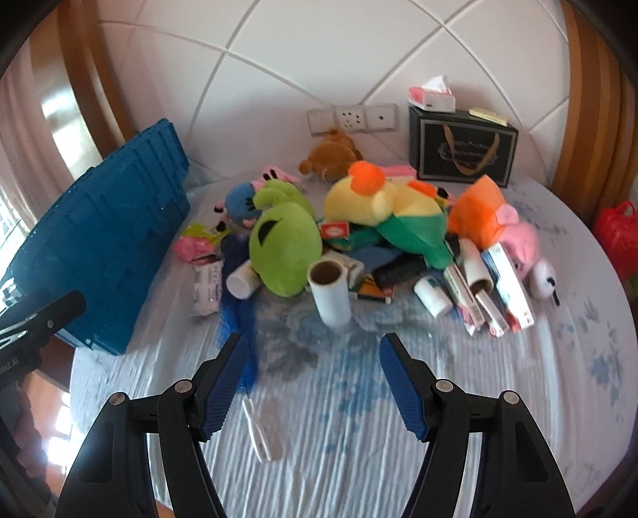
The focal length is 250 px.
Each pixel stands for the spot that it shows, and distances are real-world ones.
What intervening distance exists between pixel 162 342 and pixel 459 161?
2.511 ft

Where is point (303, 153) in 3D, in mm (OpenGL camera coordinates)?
(-34, 364, -693)

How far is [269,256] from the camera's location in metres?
0.32

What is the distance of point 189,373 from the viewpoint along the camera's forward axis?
0.33 meters

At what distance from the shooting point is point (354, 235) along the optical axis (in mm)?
363

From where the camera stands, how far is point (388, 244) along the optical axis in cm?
38.6

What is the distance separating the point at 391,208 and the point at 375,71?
48.7cm

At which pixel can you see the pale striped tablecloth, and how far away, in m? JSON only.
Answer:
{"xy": [359, 438], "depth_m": 0.241}

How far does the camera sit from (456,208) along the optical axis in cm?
36.1

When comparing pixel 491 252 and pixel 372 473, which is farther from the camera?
pixel 491 252

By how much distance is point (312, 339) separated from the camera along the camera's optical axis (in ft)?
1.12

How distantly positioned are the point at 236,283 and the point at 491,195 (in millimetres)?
444

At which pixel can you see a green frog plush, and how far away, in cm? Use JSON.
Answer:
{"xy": [285, 243], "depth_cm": 31.0}

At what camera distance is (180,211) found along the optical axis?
599mm

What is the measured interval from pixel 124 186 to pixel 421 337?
0.59m

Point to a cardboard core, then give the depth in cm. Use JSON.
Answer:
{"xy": [328, 292], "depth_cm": 28.9}

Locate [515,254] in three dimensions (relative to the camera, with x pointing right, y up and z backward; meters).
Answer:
(0.308, 0.026, -0.283)

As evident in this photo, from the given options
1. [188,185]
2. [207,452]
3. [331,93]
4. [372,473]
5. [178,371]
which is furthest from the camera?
[188,185]

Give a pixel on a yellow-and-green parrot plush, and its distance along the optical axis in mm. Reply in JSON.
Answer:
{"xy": [391, 210], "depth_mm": 290}

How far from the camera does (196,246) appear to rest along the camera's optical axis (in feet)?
1.60

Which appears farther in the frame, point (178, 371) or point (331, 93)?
point (331, 93)
